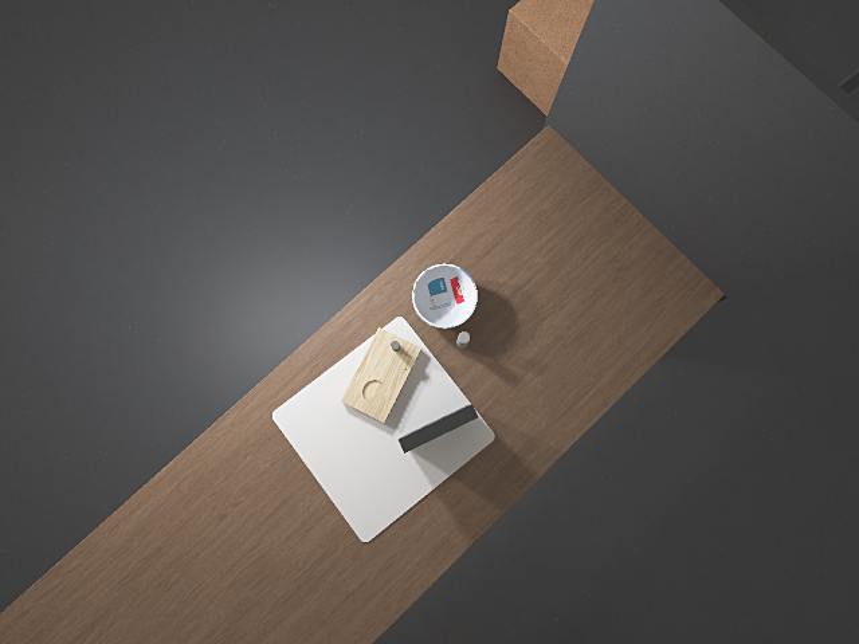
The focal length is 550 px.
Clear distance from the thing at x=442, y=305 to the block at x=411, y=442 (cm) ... 14.7
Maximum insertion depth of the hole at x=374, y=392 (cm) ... 0.4
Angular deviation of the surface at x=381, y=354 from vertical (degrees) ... 90
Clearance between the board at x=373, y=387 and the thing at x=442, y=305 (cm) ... 4.9
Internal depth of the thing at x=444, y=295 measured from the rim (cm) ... 5.6
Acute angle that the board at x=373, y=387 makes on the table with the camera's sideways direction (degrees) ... 64
